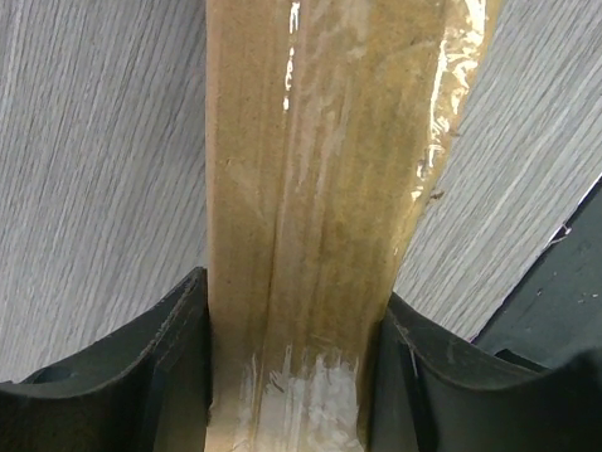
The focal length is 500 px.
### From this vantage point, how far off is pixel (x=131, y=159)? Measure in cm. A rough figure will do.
Estimated at 19 cm.

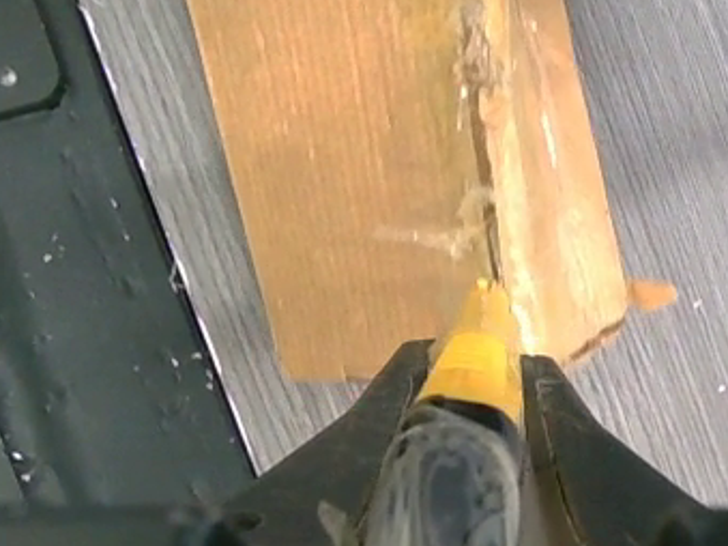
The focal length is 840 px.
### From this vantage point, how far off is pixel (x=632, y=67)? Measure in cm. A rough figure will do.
Estimated at 31 cm.

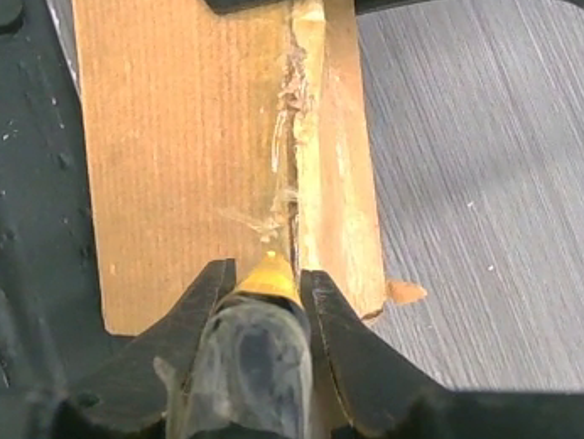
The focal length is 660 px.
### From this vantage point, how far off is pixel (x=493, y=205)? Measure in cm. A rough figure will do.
Estimated at 35 cm.

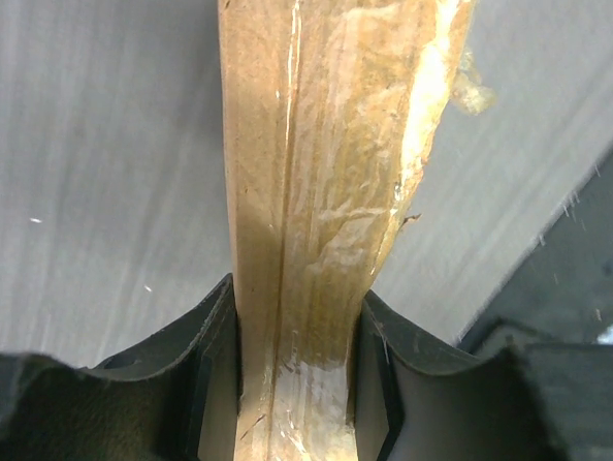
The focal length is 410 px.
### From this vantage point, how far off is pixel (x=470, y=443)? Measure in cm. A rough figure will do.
Estimated at 5 cm.

